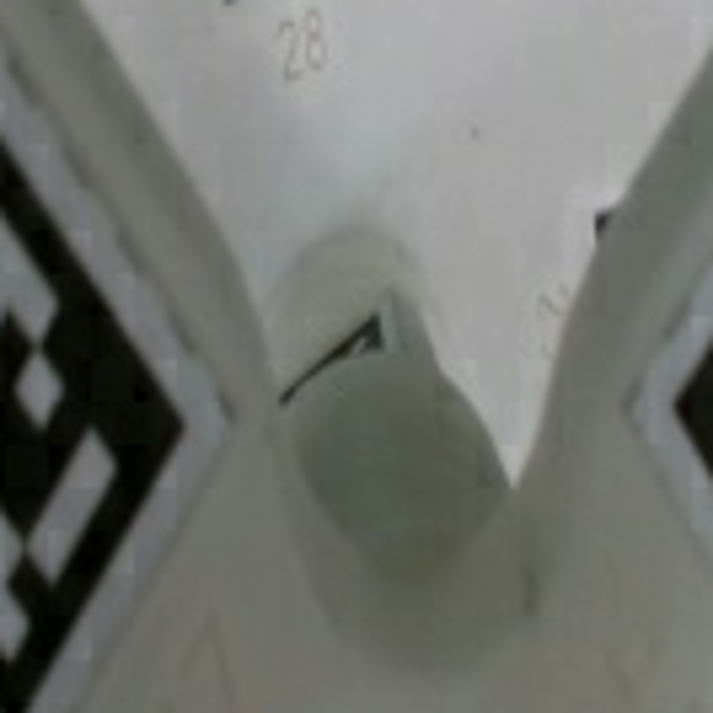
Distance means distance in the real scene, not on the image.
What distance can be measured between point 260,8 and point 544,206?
2.32 inches

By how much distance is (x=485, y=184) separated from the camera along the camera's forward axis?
166 mm

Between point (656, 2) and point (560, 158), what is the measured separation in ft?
0.077

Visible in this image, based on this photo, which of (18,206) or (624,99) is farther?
(624,99)

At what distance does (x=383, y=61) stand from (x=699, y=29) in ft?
0.198

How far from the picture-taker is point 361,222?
0.166m

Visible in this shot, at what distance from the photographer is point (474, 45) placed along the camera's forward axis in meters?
0.163

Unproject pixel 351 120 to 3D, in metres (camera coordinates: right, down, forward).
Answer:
(-0.001, -0.025, 0.164)

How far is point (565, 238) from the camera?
16.9 centimetres

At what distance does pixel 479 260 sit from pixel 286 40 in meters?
0.044

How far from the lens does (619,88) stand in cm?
16.5

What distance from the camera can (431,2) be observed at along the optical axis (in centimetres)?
16.2

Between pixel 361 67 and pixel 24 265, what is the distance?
11.6 cm

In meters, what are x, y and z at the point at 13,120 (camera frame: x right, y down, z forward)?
(-0.020, -0.008, 0.051)

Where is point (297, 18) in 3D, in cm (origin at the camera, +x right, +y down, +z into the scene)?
(-1.1, -3.6, 16.1)

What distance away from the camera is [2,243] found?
51mm

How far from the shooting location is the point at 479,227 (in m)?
0.168

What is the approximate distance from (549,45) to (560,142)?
0.42 inches

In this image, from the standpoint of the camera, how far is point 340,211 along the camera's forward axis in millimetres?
166
